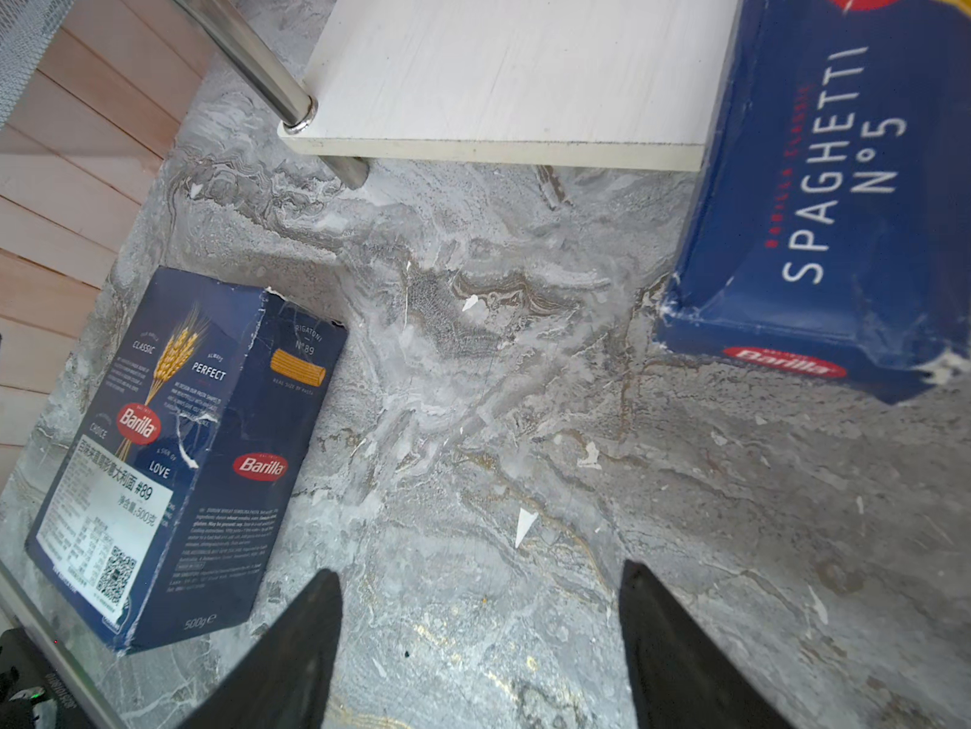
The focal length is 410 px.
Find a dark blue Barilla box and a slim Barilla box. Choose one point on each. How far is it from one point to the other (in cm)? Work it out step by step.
Dark blue Barilla box: pixel (823, 282), depth ≈ 10.8 cm
Slim Barilla box: pixel (155, 527), depth ≈ 22.2 cm
Offset across the image ≈ 28.7 cm
Depth offset = 22.2 - 10.8 = 11.4 cm
Distance = √(offset across the image² + depth offset²) = √(28.7² + 11.4²) = 30.9 cm
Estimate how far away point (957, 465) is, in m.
0.162
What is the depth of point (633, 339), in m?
0.225
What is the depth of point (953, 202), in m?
0.102
